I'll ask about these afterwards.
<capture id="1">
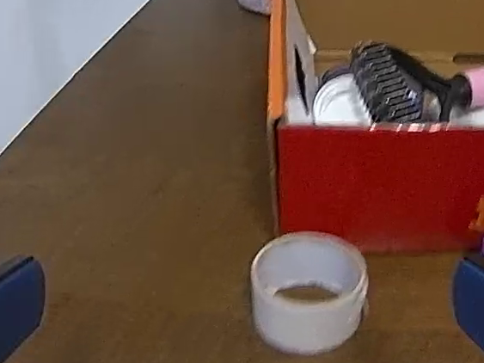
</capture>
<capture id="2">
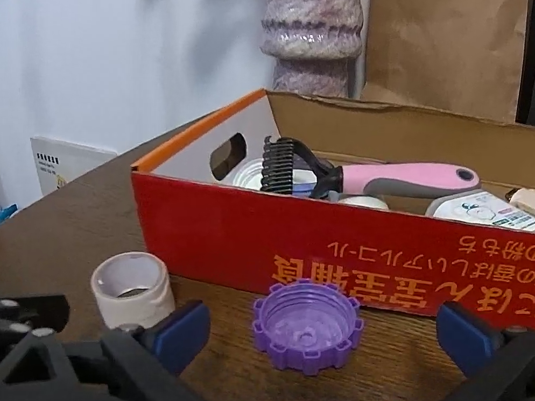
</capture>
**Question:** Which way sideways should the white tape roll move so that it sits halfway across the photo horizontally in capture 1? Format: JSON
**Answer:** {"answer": "left"}

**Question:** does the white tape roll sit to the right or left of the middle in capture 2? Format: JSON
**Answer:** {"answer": "left"}

